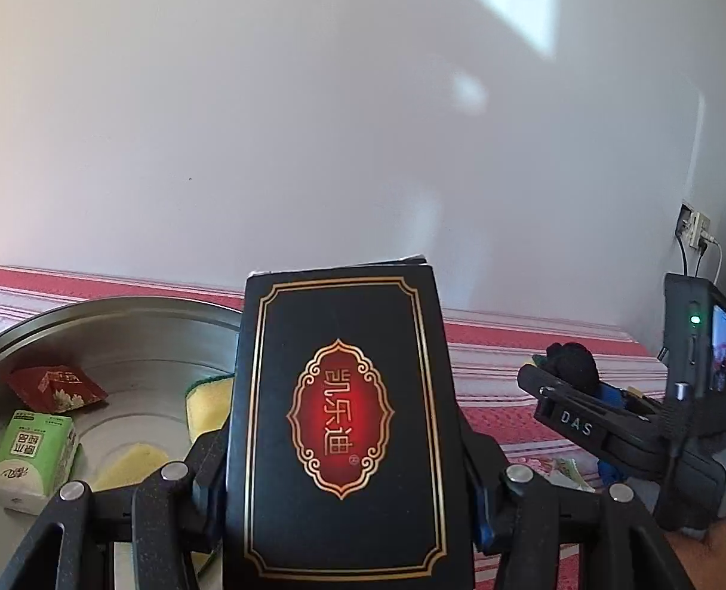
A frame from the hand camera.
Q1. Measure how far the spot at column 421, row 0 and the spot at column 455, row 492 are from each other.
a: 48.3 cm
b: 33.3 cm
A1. a

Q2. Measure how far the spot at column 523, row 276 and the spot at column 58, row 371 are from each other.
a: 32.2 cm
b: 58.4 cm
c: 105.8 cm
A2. b

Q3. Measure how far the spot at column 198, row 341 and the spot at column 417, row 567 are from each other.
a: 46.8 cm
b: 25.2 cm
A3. b

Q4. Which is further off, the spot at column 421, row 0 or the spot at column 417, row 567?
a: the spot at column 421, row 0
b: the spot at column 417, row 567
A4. a

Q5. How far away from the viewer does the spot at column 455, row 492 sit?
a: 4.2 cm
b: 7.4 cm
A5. b

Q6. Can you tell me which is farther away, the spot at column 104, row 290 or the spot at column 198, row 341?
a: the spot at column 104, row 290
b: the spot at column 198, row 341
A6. a

